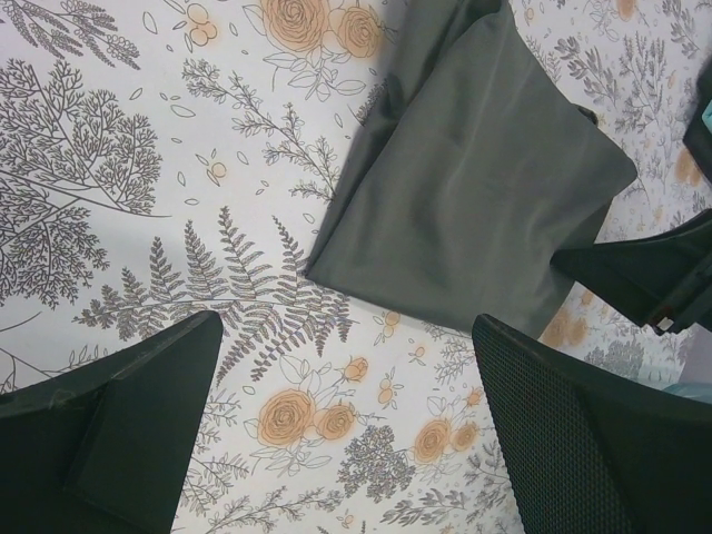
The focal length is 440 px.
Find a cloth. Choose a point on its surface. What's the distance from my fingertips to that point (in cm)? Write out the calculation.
Where the fingertips would meet: pixel (343, 323), depth ≈ 14.9 cm
Cloth: pixel (478, 172), depth ≈ 30.3 cm
Ahead = object depth − fingertip depth = 30.3 − 14.9 = 15.4 cm
Right of the fingertips ≈ 9.3 cm
Down from the fingertips ≈ -8.6 cm
Distance = √(ahead² + right² + down²) = √(15.4² + 9.3² + (-8.6)²) = 19.9 cm
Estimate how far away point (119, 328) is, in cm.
21.6
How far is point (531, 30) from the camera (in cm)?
32.1
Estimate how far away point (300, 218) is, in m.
0.255
